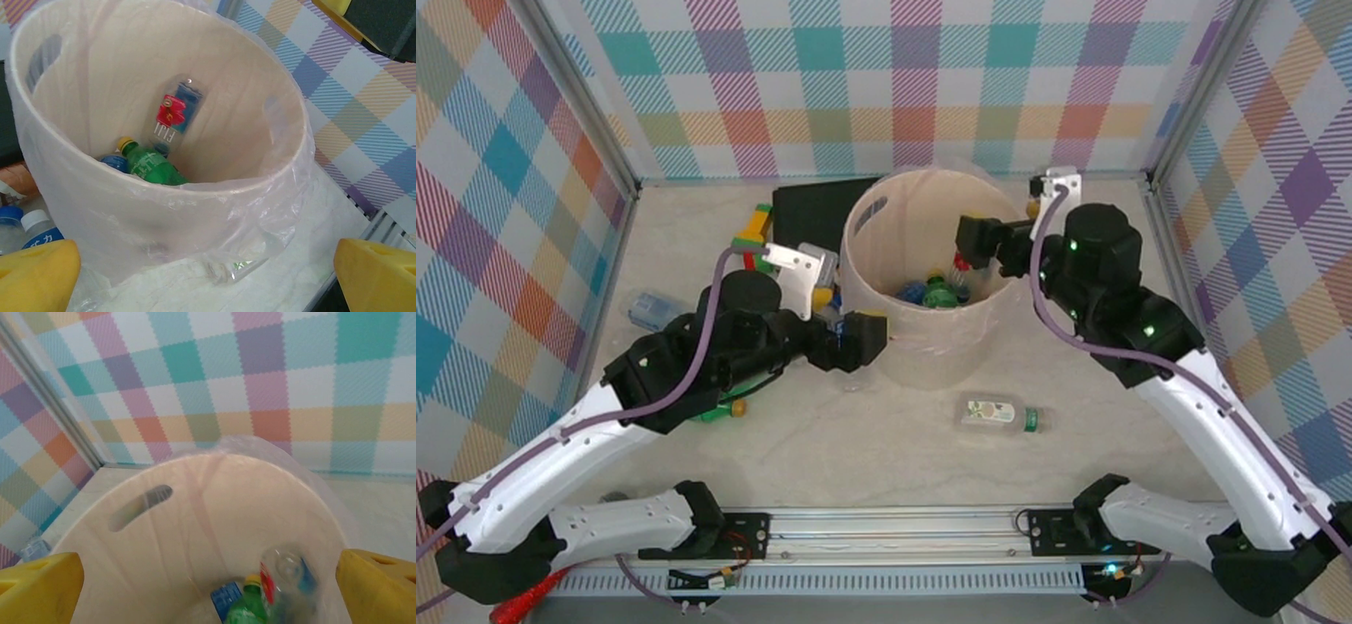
Prompt: how far is the hand from the green bottle seen at (153,166) at the finger tips
A rough figure will do. Reply in plain English.
Response: The gap between the jaw tips and the green bottle seen at (153,166) is about 31 cm.

